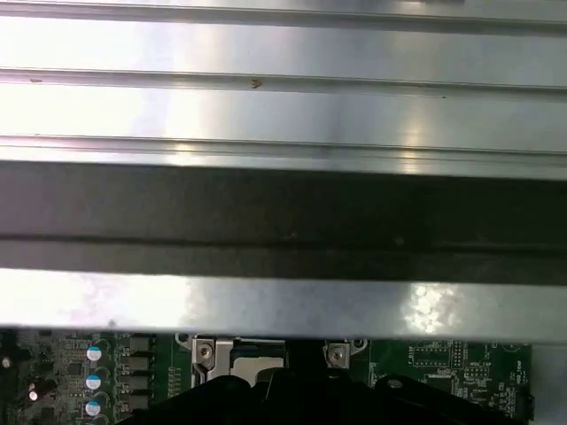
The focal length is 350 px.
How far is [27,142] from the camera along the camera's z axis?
0.210 metres

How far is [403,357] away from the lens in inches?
7.47

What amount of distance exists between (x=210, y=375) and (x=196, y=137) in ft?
0.444

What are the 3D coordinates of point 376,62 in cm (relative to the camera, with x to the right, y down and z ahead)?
(5.8, -9.3, 21.1)

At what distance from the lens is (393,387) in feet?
0.344

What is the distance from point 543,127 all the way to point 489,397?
0.163 m

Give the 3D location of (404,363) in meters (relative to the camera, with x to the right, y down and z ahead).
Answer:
(0.067, 0.080, 0.190)

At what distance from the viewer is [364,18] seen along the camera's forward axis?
0.210m

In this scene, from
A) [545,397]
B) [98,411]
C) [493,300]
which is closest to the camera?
[493,300]

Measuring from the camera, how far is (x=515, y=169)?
0.214m

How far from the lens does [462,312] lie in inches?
4.71

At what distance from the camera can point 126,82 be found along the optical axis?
0.692 feet

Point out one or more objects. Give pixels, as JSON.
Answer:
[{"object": "case wall", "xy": [284, 212]}]

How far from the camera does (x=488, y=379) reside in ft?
0.625

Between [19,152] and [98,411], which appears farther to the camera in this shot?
[19,152]

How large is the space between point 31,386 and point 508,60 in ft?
1.074

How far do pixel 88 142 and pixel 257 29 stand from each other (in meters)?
0.123

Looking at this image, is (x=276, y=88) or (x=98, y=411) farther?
(x=276, y=88)
